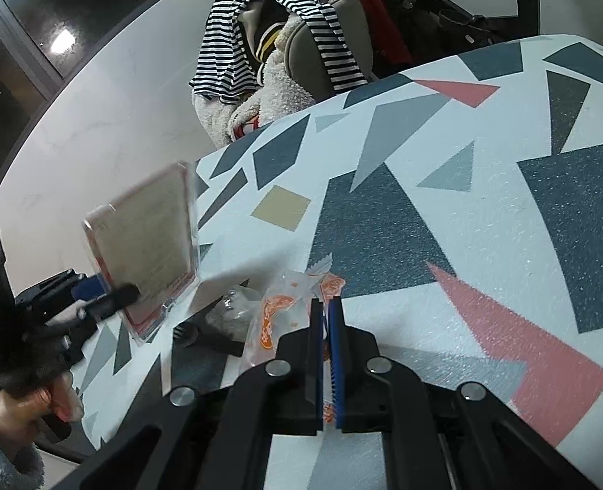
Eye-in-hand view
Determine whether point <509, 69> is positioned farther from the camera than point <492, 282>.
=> Yep
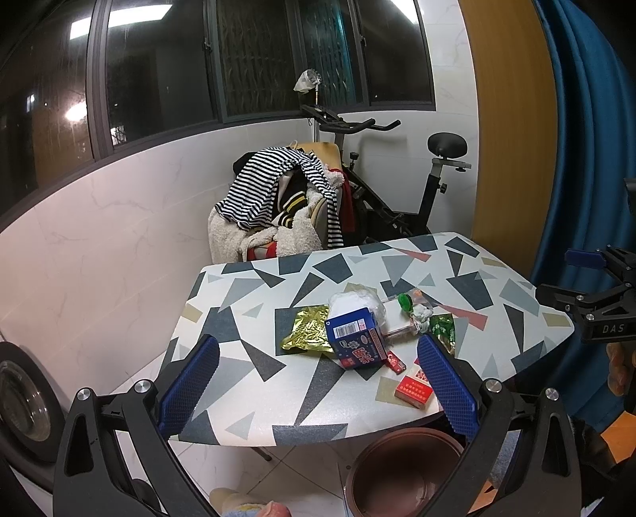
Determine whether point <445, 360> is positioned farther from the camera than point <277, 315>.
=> Nope
